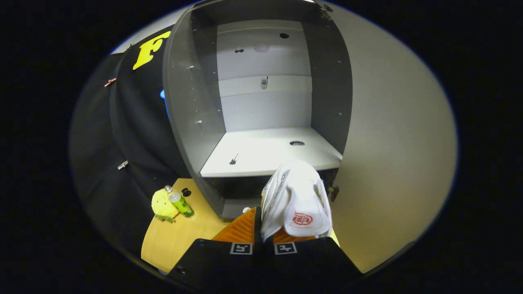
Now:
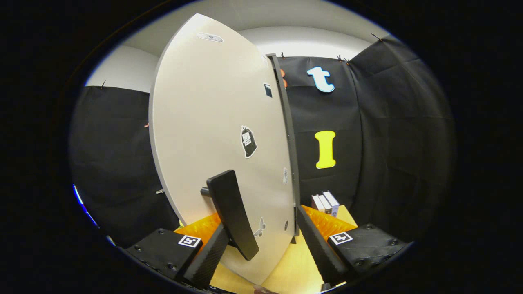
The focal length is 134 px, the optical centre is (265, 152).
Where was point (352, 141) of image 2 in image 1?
hidden
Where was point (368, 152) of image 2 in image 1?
hidden
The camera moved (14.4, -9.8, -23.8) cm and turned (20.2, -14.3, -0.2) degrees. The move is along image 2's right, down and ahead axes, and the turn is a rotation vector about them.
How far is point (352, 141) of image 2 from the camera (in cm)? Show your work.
In image 1: hidden, so can't triangulate
Depth by eye ≈ 84.9 cm
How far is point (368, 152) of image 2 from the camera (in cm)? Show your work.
In image 1: hidden, so can't triangulate
Depth by eye ≈ 78.9 cm
